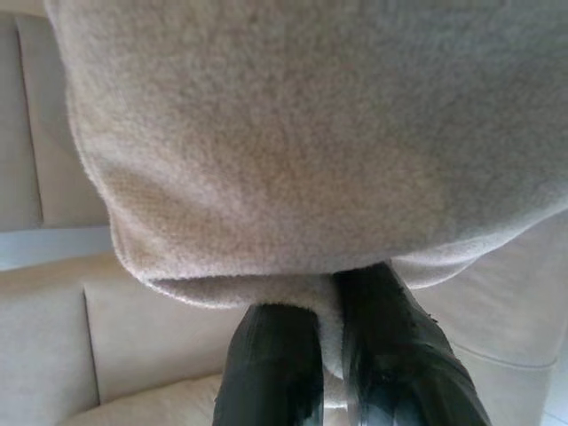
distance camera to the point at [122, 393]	0.862 metres
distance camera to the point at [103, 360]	0.836 metres
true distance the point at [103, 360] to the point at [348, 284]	0.943 metres
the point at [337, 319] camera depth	0.068 metres
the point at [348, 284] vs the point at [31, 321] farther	The point at [31, 321]
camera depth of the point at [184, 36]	0.055 metres
